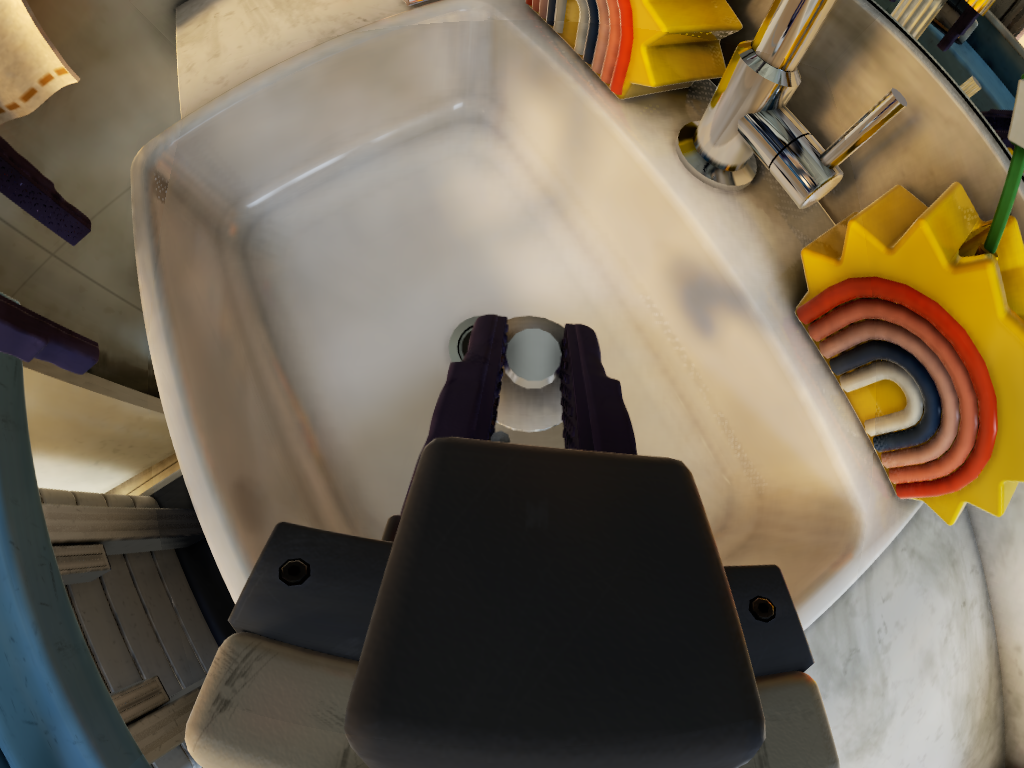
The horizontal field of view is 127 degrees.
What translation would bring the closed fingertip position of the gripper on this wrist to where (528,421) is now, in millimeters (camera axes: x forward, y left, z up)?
(4, 2, -30)

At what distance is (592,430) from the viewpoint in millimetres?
108

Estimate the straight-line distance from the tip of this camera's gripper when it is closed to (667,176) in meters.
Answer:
0.133

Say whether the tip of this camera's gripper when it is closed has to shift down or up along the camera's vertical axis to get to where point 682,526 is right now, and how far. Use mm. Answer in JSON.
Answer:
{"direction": "down", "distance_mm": 30}

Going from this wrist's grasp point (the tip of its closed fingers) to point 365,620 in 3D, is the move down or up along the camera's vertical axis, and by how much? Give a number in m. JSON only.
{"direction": "down", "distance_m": 0.046}

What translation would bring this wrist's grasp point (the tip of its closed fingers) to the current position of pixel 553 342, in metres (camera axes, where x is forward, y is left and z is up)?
(-0.010, -0.006, -0.002)

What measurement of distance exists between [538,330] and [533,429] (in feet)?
0.125

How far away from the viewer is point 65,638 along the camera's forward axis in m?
0.170

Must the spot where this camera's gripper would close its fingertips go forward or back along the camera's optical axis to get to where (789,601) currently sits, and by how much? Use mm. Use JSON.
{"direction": "back", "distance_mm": 111}

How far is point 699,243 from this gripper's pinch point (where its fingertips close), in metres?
0.119

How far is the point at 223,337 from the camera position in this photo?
0.252 metres

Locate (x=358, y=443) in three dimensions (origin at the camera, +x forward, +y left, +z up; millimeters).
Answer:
(296, 103, -40)

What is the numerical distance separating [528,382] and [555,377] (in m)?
0.012

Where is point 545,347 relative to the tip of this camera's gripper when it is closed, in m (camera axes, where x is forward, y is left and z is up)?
(-0.010, -0.003, -0.003)

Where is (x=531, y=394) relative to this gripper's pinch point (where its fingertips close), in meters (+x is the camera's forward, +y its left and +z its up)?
(0.005, 0.001, -0.020)

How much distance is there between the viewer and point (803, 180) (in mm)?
166

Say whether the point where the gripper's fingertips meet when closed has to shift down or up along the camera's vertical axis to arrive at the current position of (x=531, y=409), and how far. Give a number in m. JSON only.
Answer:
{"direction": "down", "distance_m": 0.025}

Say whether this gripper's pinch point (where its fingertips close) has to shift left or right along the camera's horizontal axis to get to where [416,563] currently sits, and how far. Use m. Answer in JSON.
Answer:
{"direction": "left", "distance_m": 0.016}

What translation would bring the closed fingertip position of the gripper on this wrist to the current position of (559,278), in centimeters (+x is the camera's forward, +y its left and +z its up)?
(16.1, -2.6, 6.1)
